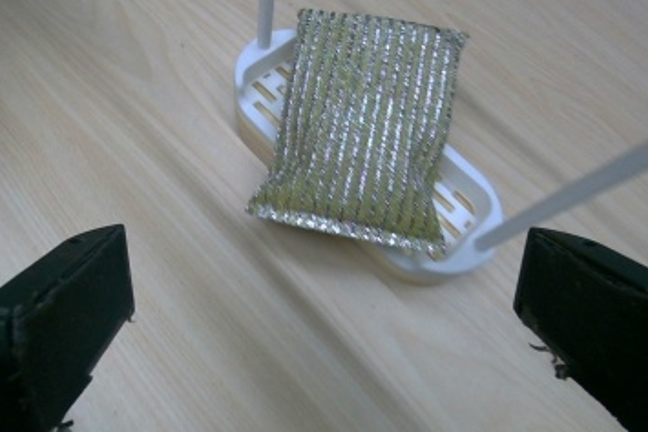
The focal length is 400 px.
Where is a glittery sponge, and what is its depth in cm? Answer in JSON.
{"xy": [347, 186], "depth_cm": 18.8}
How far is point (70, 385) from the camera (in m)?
0.068
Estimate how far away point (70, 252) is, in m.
0.075
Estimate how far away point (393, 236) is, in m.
0.182
